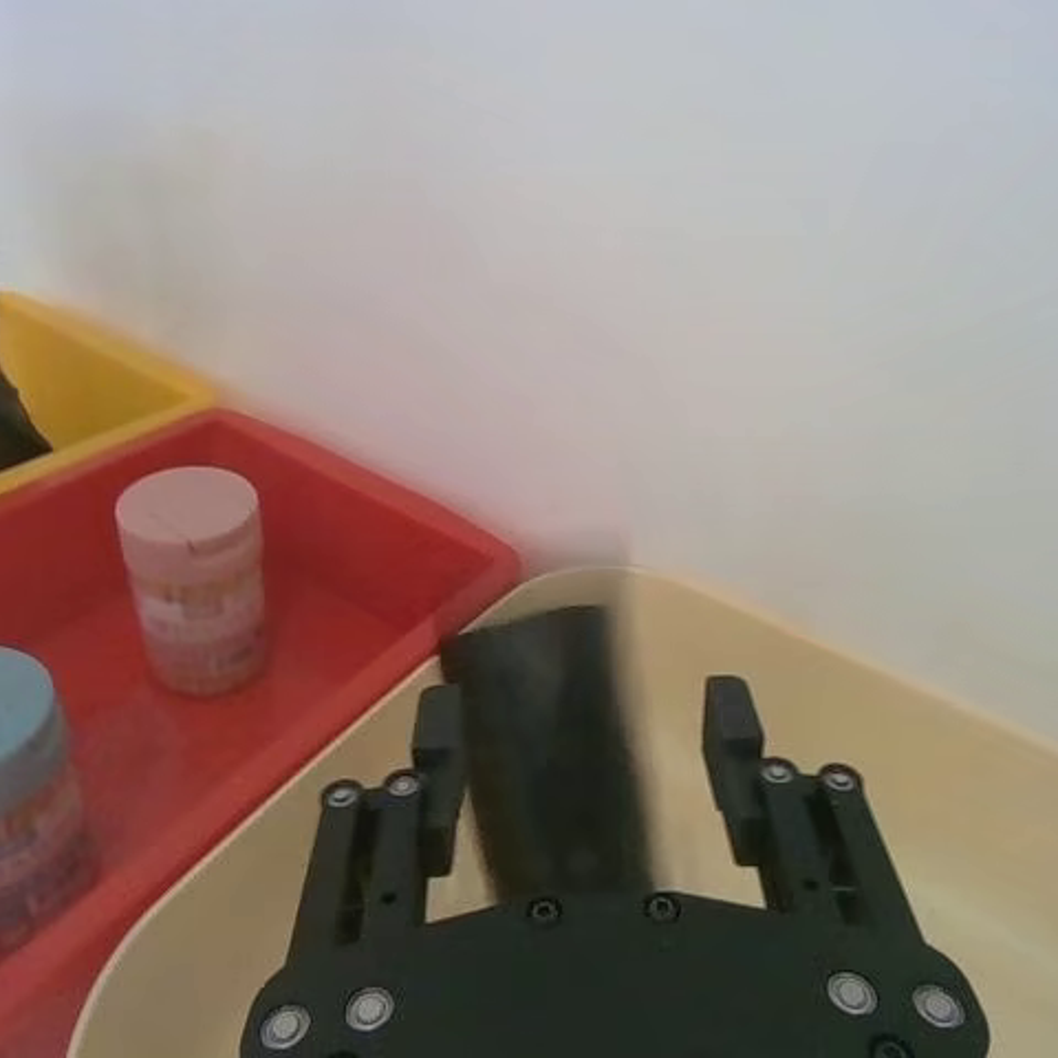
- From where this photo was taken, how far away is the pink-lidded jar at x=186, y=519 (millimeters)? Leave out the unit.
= 306
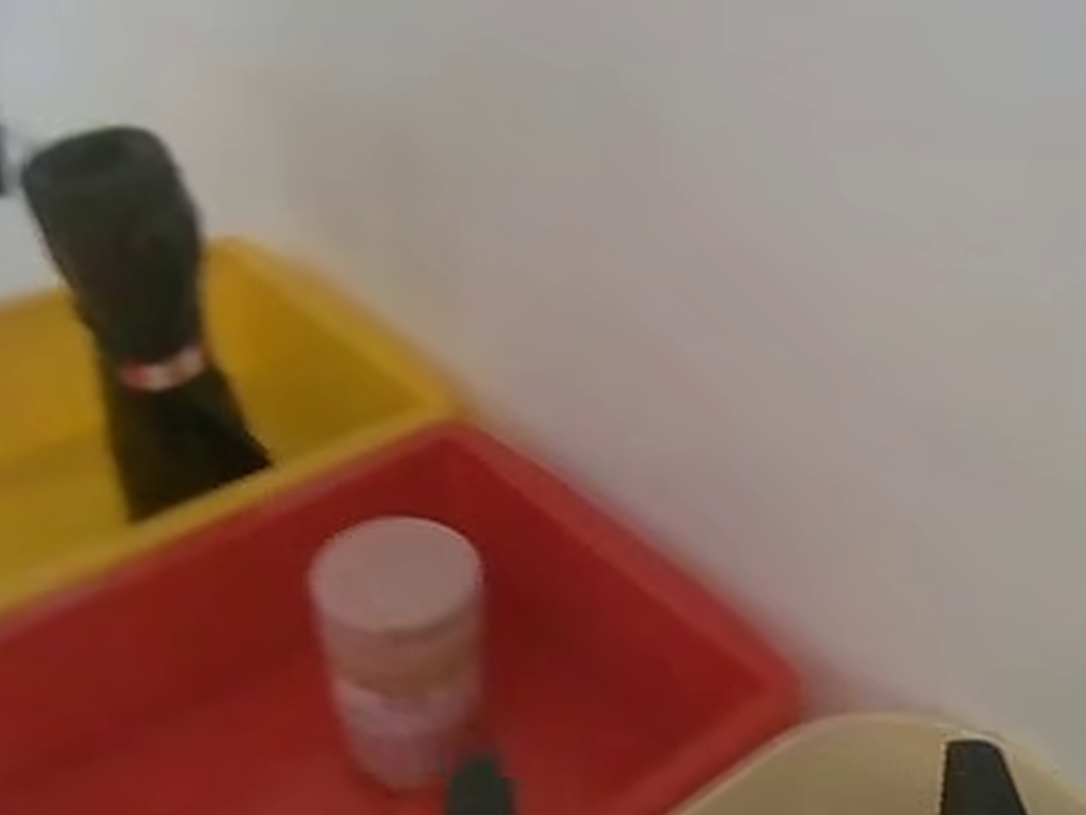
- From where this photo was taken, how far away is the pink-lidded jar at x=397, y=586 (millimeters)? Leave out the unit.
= 334
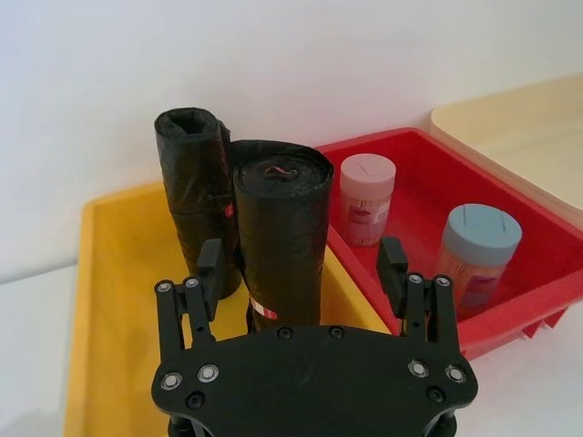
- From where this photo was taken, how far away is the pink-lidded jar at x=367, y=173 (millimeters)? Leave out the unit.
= 338
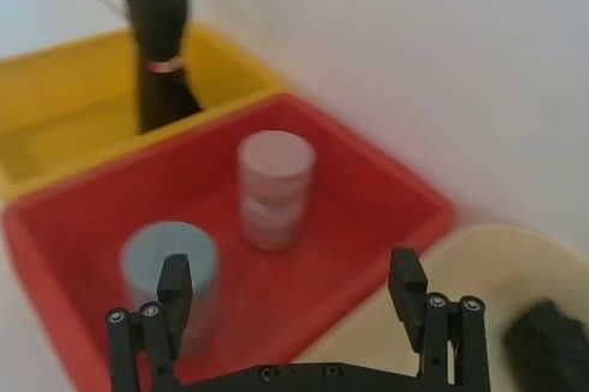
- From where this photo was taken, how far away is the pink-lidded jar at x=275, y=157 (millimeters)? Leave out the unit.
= 316
